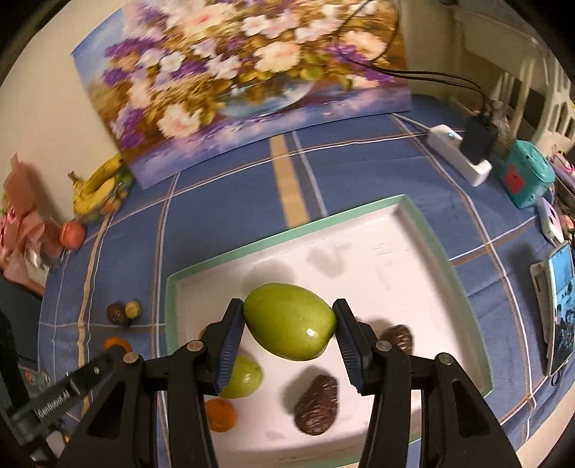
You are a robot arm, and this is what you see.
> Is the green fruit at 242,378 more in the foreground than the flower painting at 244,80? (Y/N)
Y
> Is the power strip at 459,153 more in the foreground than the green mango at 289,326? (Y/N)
N
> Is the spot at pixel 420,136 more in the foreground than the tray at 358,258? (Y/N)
N
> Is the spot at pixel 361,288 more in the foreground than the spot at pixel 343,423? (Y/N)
N
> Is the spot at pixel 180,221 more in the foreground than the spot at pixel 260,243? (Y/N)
N
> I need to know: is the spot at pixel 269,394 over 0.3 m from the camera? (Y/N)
N
